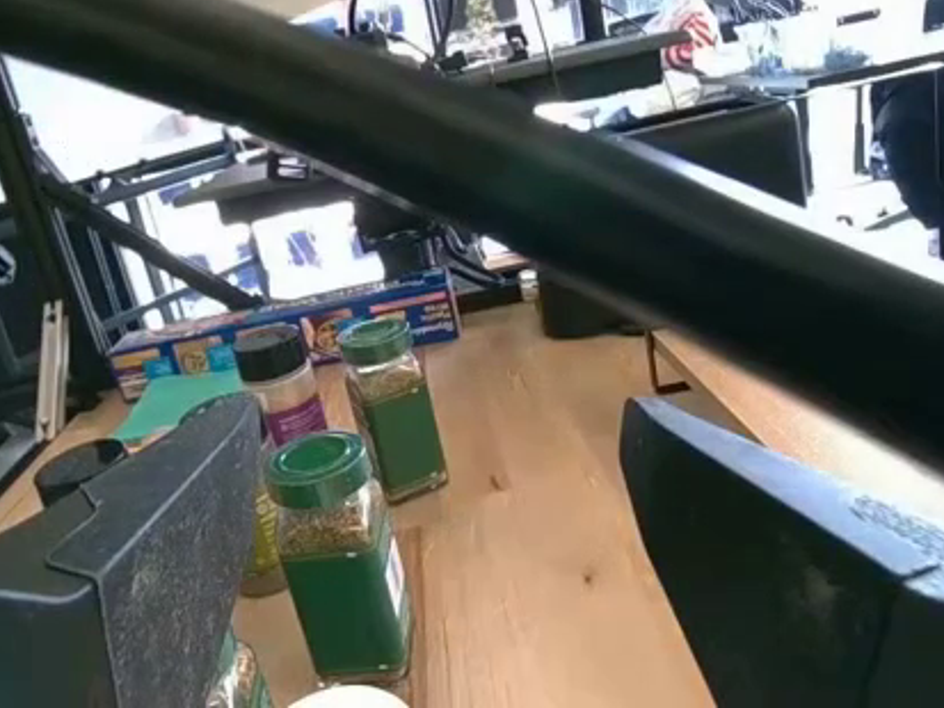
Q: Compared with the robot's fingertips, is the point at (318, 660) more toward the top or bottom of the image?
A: Bottom.
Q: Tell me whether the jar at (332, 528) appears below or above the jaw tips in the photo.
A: Below.
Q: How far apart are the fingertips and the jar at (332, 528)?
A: 21.2 cm.
